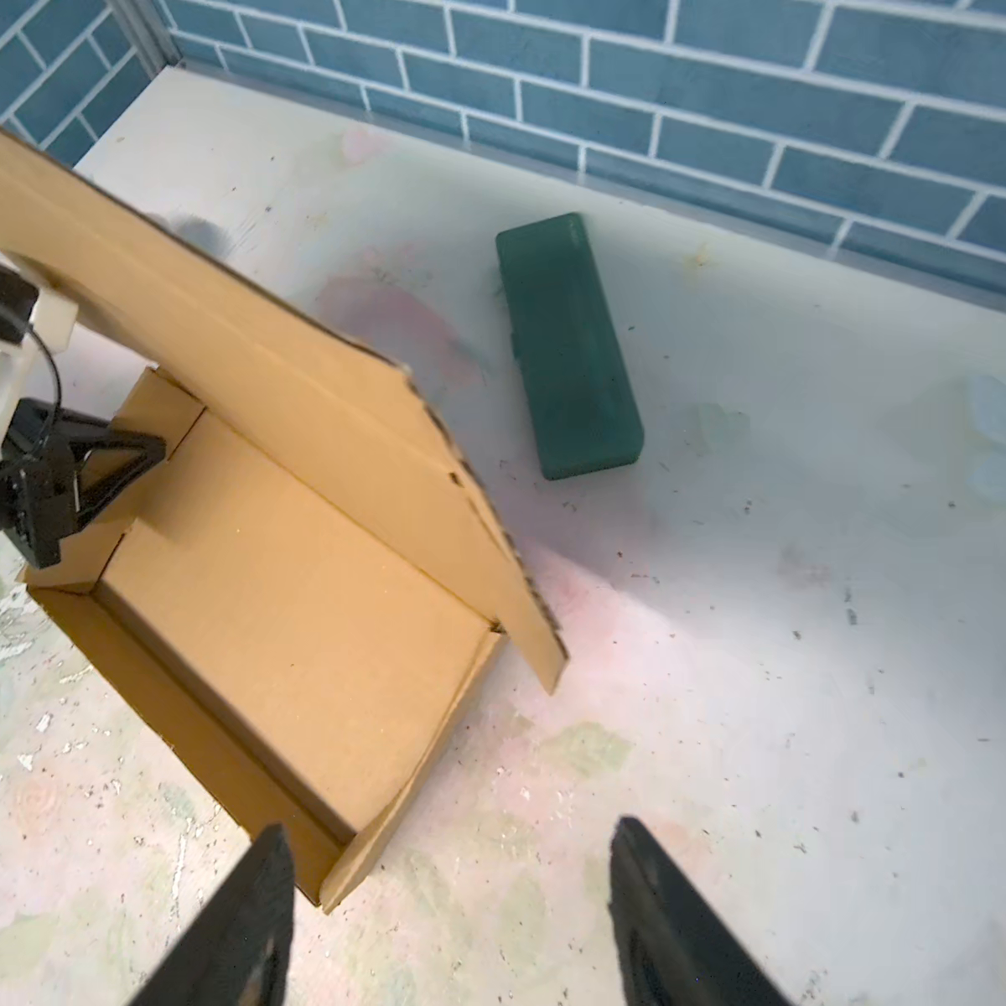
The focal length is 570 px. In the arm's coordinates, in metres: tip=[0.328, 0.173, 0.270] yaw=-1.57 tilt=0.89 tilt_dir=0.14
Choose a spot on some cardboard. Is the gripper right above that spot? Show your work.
Cardboard: pixel (291, 595)
Spot straight below the gripper: (517, 810)
Error right in the picture ≈ -0.143 m
Error up in the picture ≈ 0.124 m
Picture right, in the arm's axes = (cos(yaw), sin(yaw)) = (cos(-1.57), sin(-1.57)) = (0.001, -1.000)
Picture up, in the arm's axes = (-sin(yaw), cos(yaw)) = (1.000, 0.001)
Move = error right * picture right + error up * picture up = -0.143 * (0.001, -1.000) + 0.124 * (1.000, 0.001) = (0.124, 0.143) m
Target = tip + move = (0.328, 0.173) + (0.124, 0.143) = (0.452, 0.316) m
Distance to move = sqrt(0.124^2 + 0.143^2) = 0.189 m
Lined up (within 0.02 m)? 0.189 >= 0.02, so no
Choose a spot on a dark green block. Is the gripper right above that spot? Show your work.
Dark green block: pixel (565, 340)
Spot straight below the gripper: (517, 810)
Error right in the picture ≈ 0.054 m
Error up in the picture ≈ 0.283 m
Picture right, in the arm's axes = (cos(yaw), sin(yaw)) = (cos(-1.57), sin(-1.57)) = (0.001, -1.000)
Picture up, in the arm's axes = (-sin(yaw), cos(yaw)) = (1.000, 0.001)
Move = error right * picture right + error up * picture up = 0.054 * (0.001, -1.000) + 0.283 * (1.000, 0.001) = (0.283, -0.054) m
Target = tip + move = (0.328, 0.173) + (0.283, -0.054) = (0.611, 0.119) m
Distance to move = sqrt(0.283^2 + (-0.054)^2) = 0.288 m
Lined up (within 0.02 m)? 0.288 >= 0.02, so no
